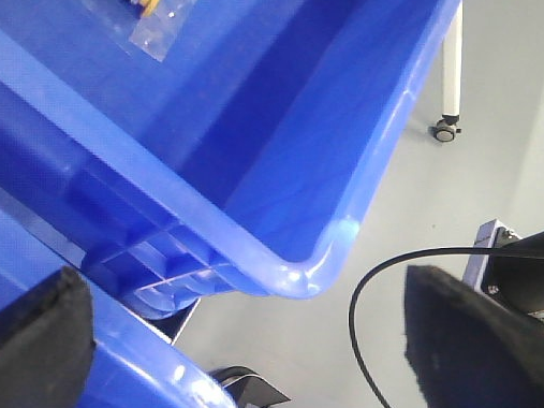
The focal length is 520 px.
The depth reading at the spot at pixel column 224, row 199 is 408 mm.
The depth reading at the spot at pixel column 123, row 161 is 192 mm.
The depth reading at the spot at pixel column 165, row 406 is 186 mm.
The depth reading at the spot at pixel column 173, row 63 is 418 mm.
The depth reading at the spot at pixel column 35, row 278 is 165 mm.
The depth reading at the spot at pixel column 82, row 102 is 188 mm.
